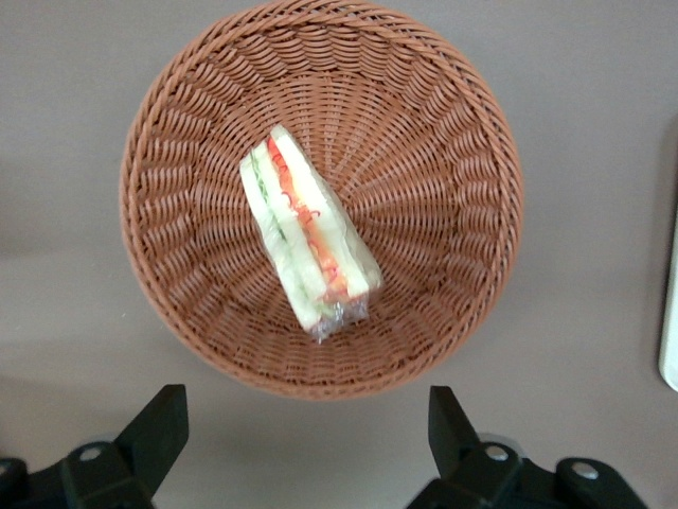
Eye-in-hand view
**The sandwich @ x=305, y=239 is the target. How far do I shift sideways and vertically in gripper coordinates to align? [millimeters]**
Go 10 millimeters to the left and 50 millimeters up.

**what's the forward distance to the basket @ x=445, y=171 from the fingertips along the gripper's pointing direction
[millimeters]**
Roughly 183 millimeters ahead of the tips.

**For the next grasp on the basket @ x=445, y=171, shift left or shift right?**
Looks like right.

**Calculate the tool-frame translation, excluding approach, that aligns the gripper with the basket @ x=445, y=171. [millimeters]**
The alignment correction needed for the basket @ x=445, y=171 in the tool frame is 96 millimeters to the right and 94 millimeters up.

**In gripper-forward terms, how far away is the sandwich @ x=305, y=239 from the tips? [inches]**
About 3.9 inches.

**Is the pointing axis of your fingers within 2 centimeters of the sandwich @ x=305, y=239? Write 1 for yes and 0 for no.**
0

